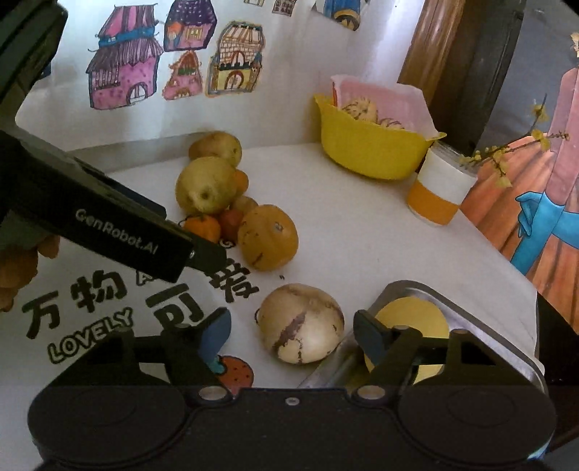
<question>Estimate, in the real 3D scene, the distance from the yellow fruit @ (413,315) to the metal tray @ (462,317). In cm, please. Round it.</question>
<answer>11</answer>
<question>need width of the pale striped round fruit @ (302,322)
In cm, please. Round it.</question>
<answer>5</answer>
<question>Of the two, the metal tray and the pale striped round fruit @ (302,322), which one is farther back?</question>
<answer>metal tray</answer>
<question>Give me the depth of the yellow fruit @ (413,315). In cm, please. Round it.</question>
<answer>14</answer>
